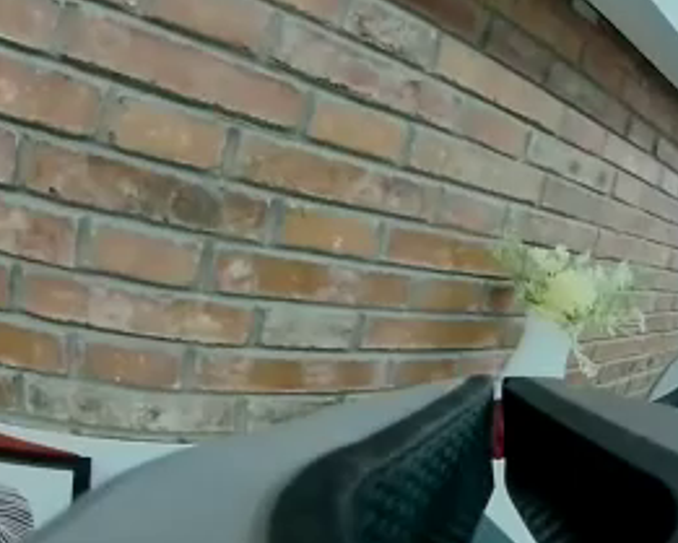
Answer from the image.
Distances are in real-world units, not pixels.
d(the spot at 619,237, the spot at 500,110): 410 millimeters
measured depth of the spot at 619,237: 630 millimeters
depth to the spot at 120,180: 369 millimeters
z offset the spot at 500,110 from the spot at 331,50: 79 millimeters
